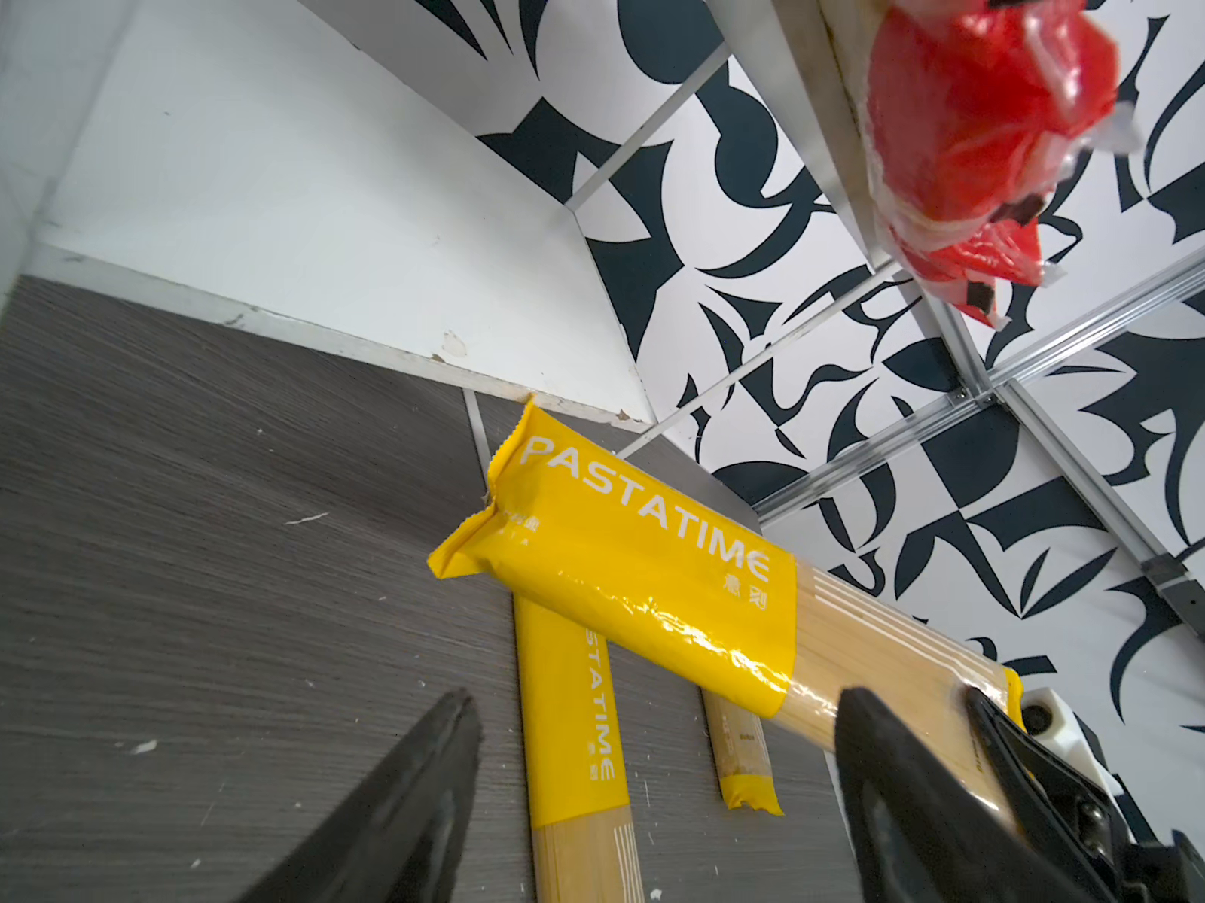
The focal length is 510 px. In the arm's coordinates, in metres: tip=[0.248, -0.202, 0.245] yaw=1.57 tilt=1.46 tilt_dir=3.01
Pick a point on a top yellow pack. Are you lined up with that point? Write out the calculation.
Top yellow pack: pixel (586, 534)
Spot straight below the gripper: below the image
Error right in the image: about 0.032 m
Error up in the image: about 0.101 m
Image right, in the arm's axes = (cos(yaw), sin(yaw)) = (cos(1.57), sin(1.57)) = (0.001, 1.000)
Image up, in the arm's axes = (-sin(yaw), cos(yaw)) = (-1.000, 0.001)
Move = error right * image right + error up * image up = 0.032 * (0.001, 1.000) + 0.101 * (-1.000, 0.001) = (-0.101, 0.032) m
Target = tip + move = (0.248, -0.202) + (-0.101, 0.032) = (0.147, -0.170) m
Length of the move = sqrt((-0.101)^2 + 0.032^2) = 0.106 m
Lined up (within 0.02 m)? 0.106 >= 0.02, so no
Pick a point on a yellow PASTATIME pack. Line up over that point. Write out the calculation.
Yellow PASTATIME pack: pixel (566, 691)
Spot straight below the gripper: below the image
Error right in the image: about 0.159 m
Error up in the image: about 0.139 m
Image right, in the arm's axes = (cos(yaw), sin(yaw)) = (cos(1.57), sin(1.57)) = (0.001, 1.000)
Image up, in the arm's axes = (-sin(yaw), cos(yaw)) = (-1.000, 0.001)
Move = error right * image right + error up * image up = 0.159 * (0.001, 1.000) + 0.139 * (-1.000, 0.001) = (-0.139, 0.159) m
Target = tip + move = (0.248, -0.202) + (-0.139, 0.159) = (0.109, -0.043) m
Length of the move = sqrt((-0.139)^2 + 0.159^2) = 0.211 m
Already lined up (within 0.02 m)? 0.211 >= 0.02, so no
